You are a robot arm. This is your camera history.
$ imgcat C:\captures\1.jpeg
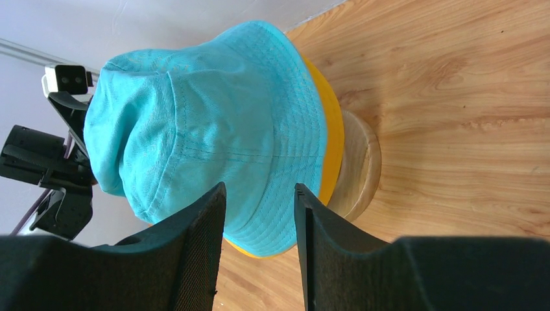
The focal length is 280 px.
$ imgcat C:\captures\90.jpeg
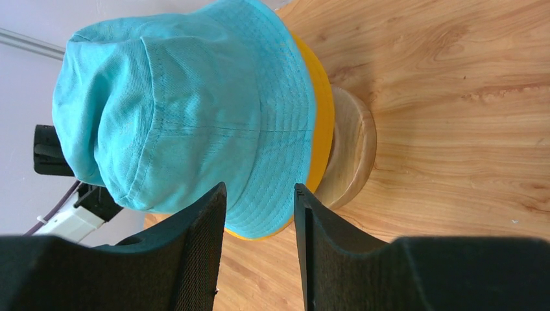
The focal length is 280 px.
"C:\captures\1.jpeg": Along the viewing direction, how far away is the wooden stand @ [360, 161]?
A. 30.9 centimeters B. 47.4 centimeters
A. 30.9 centimeters

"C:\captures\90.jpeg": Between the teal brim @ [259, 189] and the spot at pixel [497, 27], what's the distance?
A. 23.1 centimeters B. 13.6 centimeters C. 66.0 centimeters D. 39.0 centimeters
A. 23.1 centimeters

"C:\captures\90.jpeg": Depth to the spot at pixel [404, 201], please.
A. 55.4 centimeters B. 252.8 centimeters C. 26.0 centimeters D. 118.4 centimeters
C. 26.0 centimeters

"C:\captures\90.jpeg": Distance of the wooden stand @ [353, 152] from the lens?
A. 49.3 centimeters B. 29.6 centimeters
B. 29.6 centimeters

